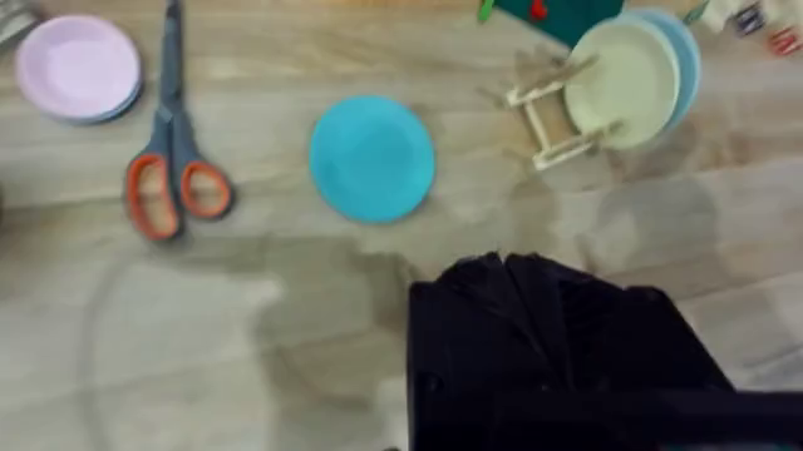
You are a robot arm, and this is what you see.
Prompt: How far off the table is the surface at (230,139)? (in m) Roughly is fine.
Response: 0.00 m

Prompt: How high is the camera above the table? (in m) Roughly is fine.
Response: 0.39 m

